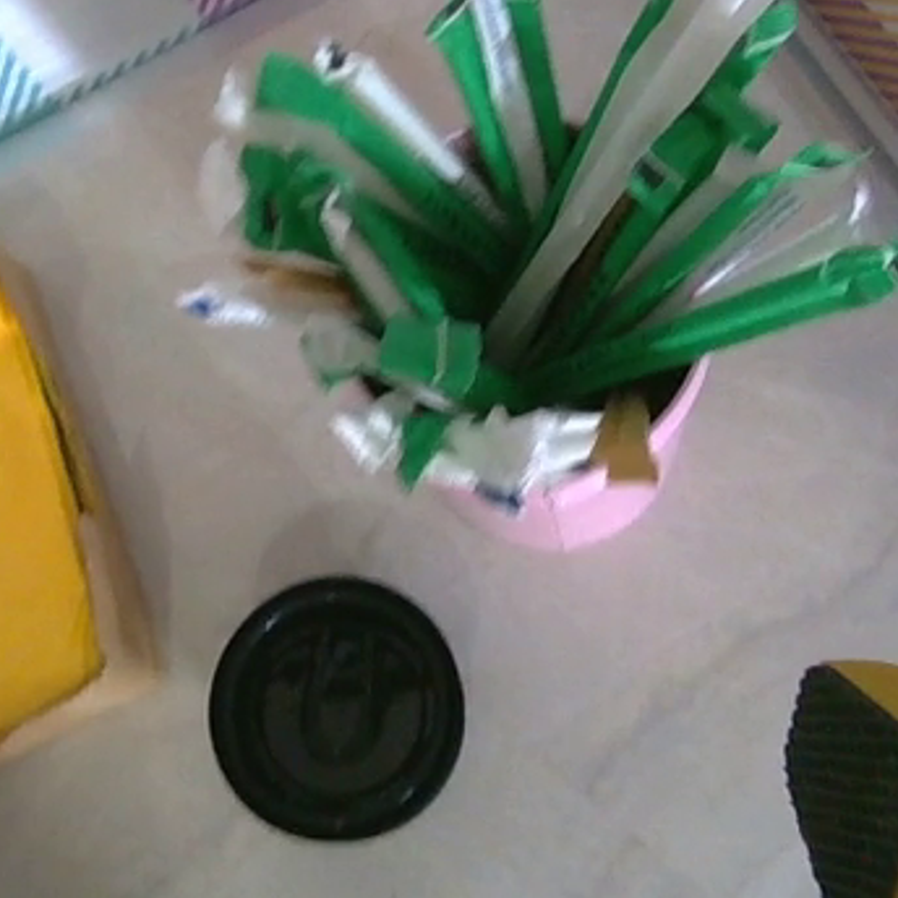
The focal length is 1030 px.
Query: Is the round black lid's width under 7 cm? Reply YES or NO.
Result: NO
